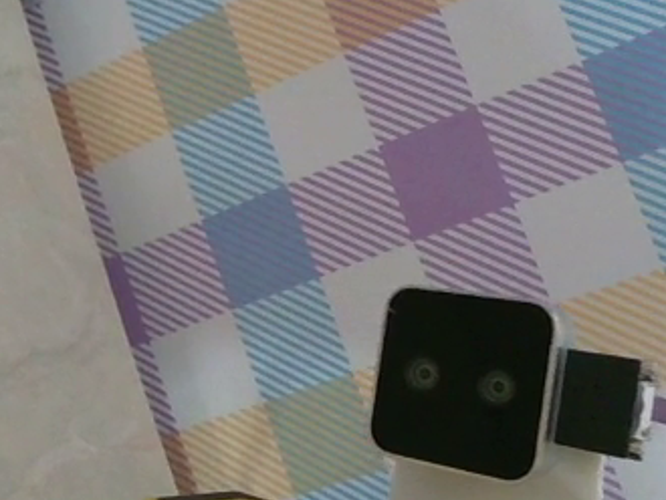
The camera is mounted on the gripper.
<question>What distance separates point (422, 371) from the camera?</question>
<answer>19 cm</answer>
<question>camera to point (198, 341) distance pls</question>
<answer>72 cm</answer>
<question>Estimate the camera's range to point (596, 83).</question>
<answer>64 cm</answer>
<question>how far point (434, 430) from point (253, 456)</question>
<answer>55 cm</answer>
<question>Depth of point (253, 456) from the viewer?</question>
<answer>71 cm</answer>
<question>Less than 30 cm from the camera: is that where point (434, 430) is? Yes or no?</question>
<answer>yes</answer>
